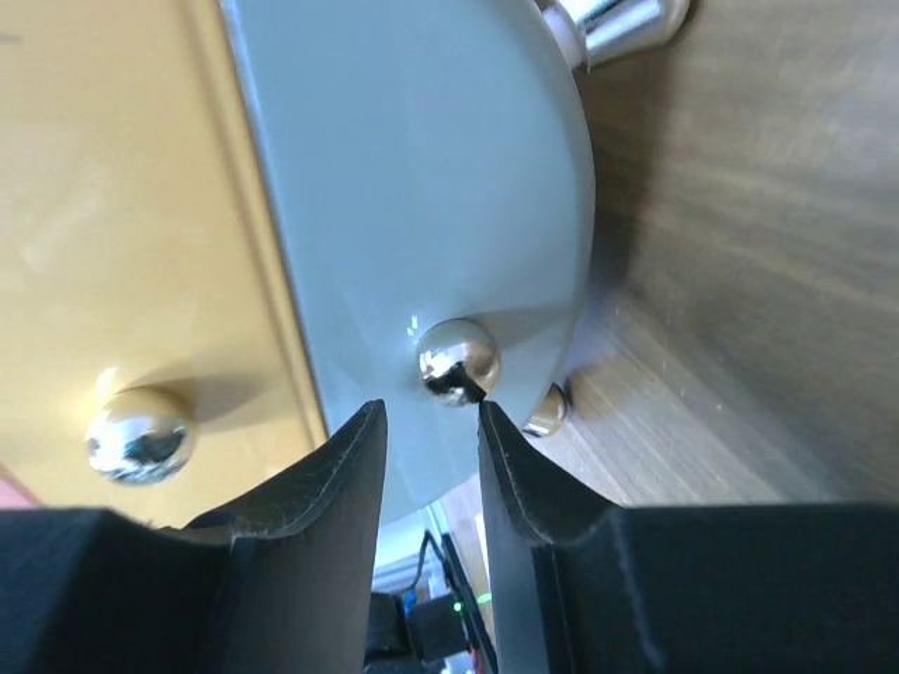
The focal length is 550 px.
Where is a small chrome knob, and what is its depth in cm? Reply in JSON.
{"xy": [142, 435], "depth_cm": 12.5}
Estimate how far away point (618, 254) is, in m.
0.172
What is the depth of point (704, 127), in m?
0.125
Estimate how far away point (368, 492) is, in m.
0.115
